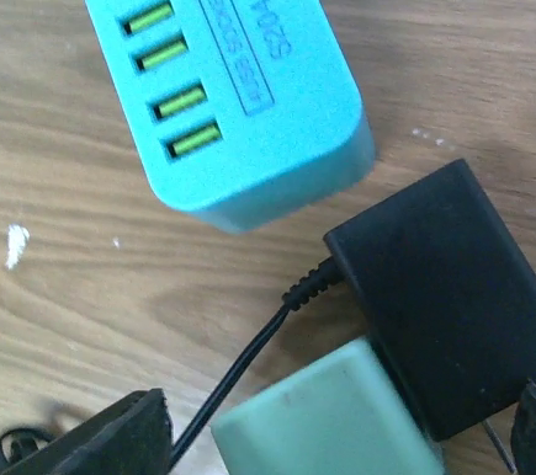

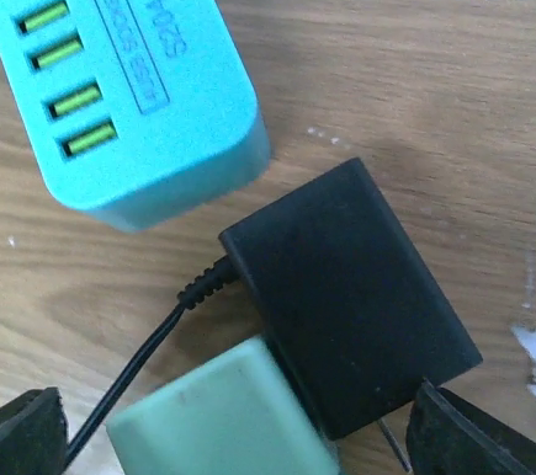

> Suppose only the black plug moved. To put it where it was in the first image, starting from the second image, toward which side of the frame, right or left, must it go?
Right.
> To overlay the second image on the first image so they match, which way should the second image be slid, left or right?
Right.
